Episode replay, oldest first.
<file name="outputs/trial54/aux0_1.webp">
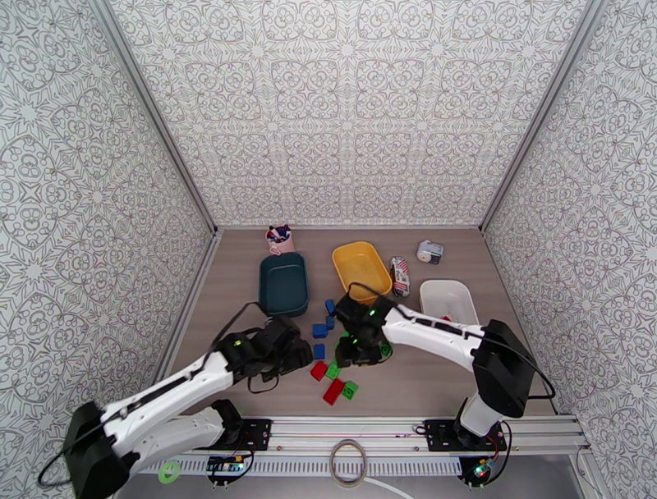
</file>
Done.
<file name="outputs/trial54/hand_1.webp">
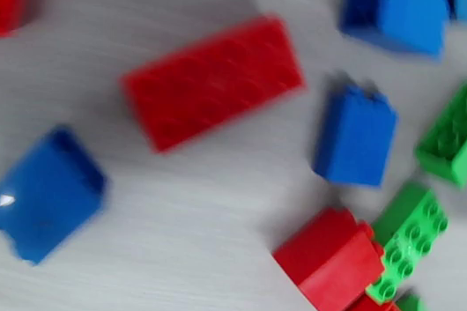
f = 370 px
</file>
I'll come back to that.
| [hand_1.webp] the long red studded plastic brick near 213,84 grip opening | 31 millimetres |
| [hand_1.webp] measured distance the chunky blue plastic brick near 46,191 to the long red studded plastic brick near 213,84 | 71 millimetres |
